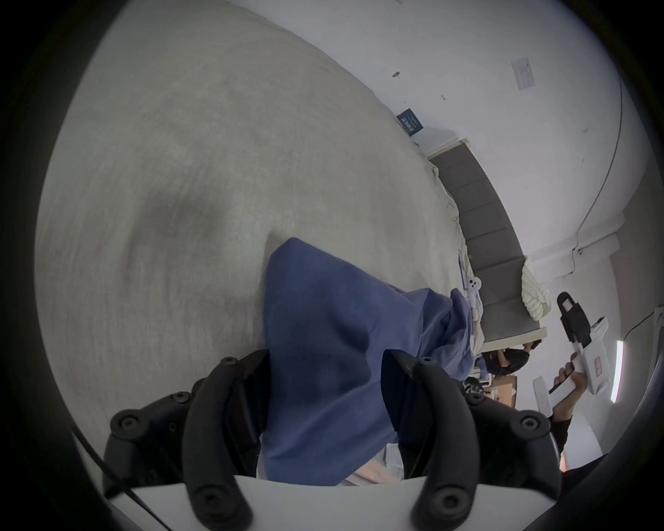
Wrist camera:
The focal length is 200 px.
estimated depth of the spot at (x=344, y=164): 20 cm
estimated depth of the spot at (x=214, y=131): 9 cm
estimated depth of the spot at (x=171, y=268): 7 cm
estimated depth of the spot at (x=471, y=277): 72 cm
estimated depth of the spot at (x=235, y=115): 10 cm
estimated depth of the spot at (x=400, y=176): 36 cm
